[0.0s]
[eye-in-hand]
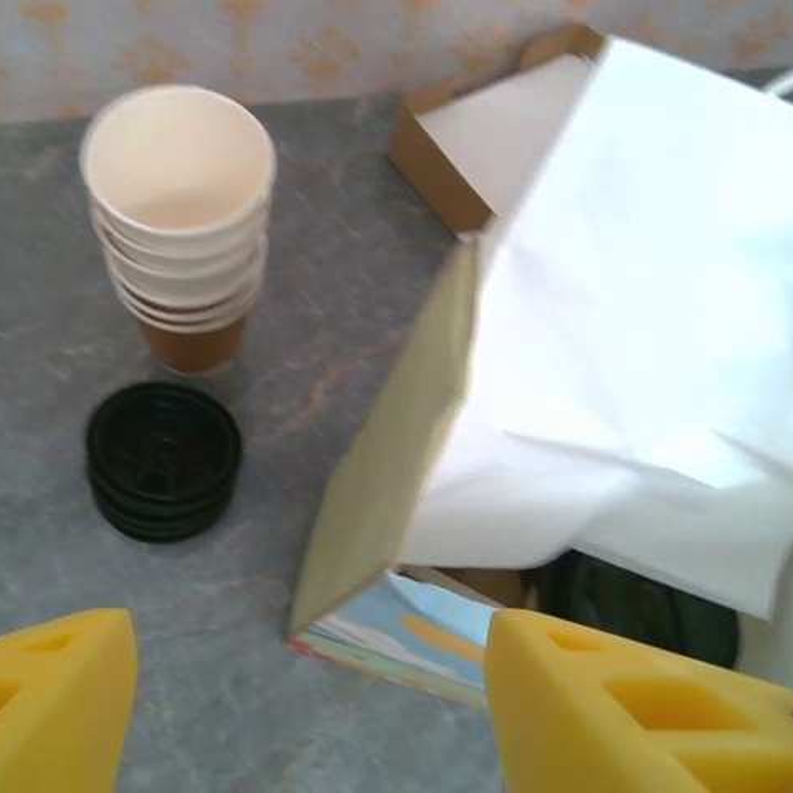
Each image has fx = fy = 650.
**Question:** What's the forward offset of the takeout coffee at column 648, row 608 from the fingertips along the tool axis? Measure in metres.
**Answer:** The takeout coffee at column 648, row 608: 0.154 metres.

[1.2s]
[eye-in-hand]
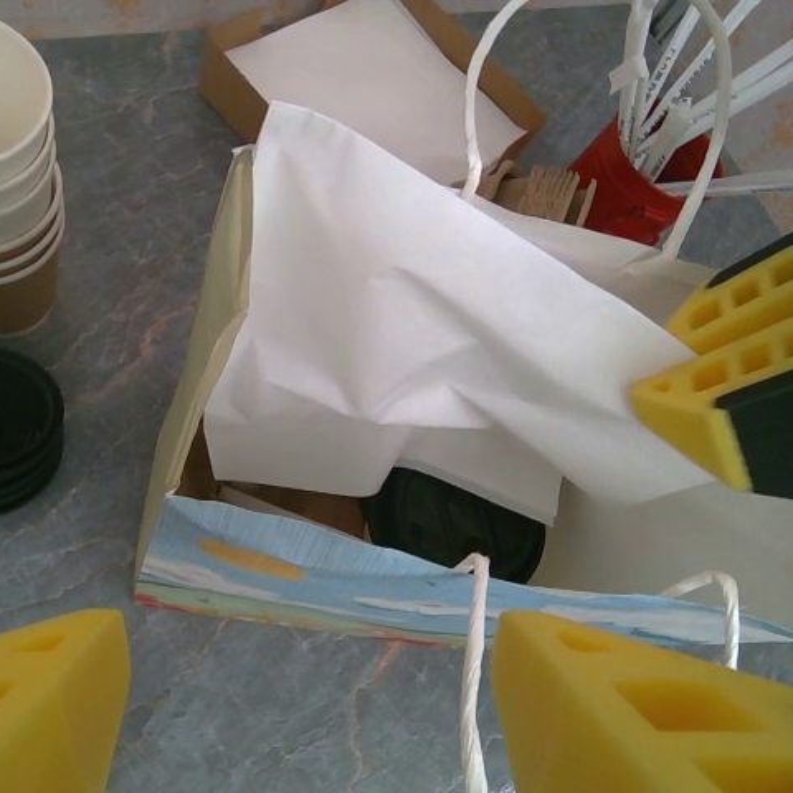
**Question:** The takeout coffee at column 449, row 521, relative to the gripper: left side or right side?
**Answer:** For the takeout coffee at column 449, row 521, it's right.

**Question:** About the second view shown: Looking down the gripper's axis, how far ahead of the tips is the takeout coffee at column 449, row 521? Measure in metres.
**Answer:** Something like 0.186 metres.

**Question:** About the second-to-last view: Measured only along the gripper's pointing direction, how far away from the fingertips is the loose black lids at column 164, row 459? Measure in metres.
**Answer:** I'd say 0.258 metres.

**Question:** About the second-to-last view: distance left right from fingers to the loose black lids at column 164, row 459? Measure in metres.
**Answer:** Should be 0.086 metres to the left.

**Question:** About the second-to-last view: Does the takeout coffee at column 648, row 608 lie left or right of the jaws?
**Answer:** The answer is right.

